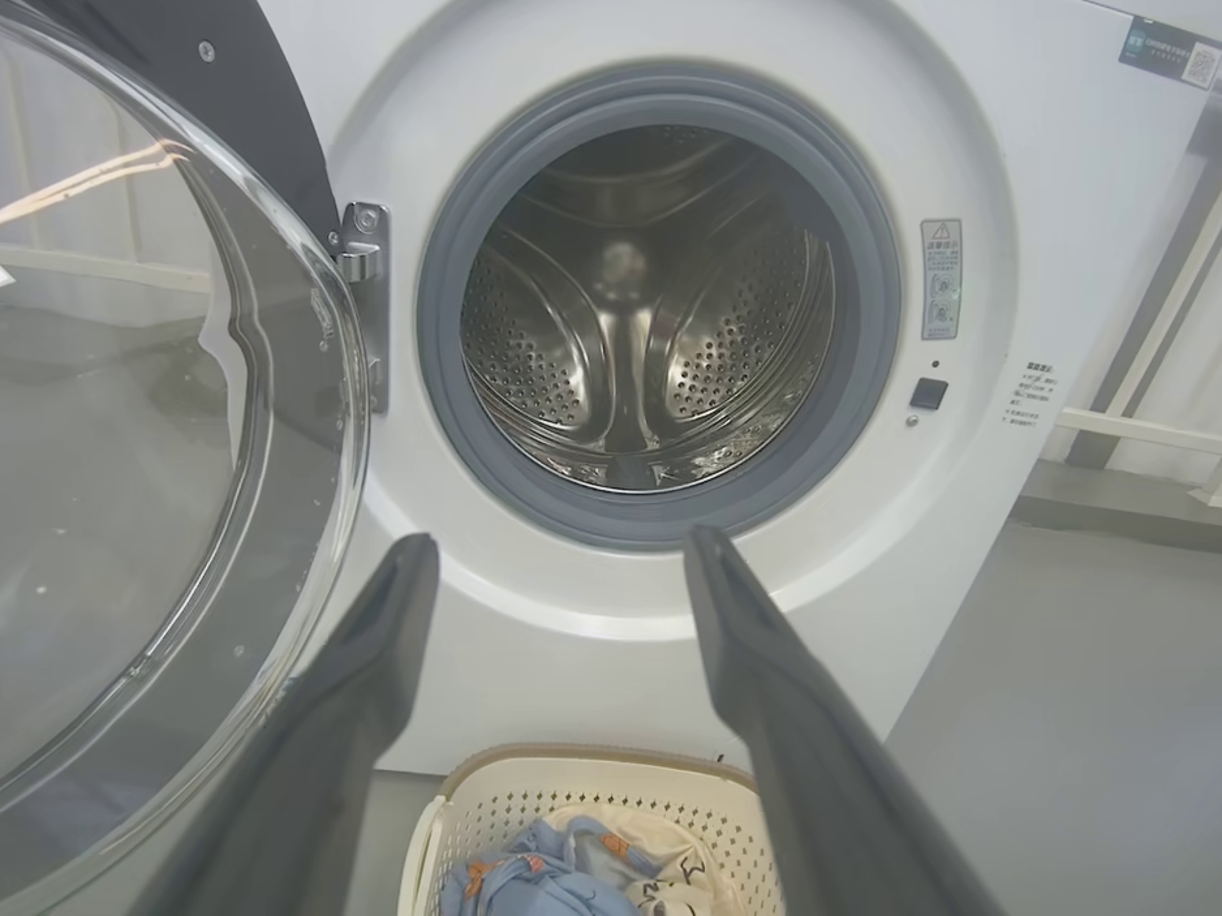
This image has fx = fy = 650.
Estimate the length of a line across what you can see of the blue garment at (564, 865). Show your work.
True size ≈ 16.3 cm
Edges: (456, 865), (661, 865)
Size in pixels = 661 - 456 = 205 px
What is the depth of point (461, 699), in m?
0.56
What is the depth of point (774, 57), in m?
0.36
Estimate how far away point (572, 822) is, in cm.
51.6
